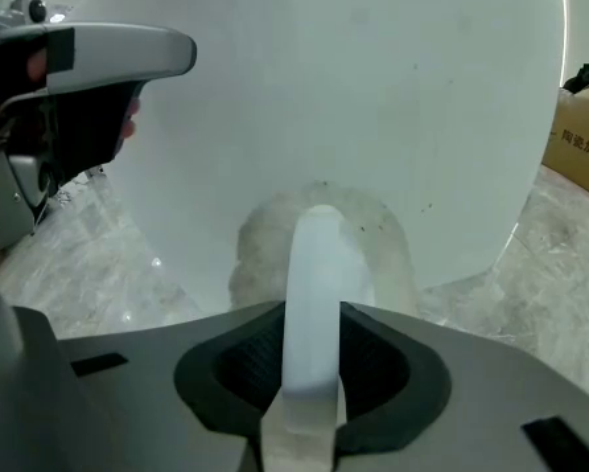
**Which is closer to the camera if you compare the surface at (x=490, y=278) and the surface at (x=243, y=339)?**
surface at (x=243, y=339)

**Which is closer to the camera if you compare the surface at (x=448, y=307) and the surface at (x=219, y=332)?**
surface at (x=219, y=332)

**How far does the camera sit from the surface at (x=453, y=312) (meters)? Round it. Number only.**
0.31

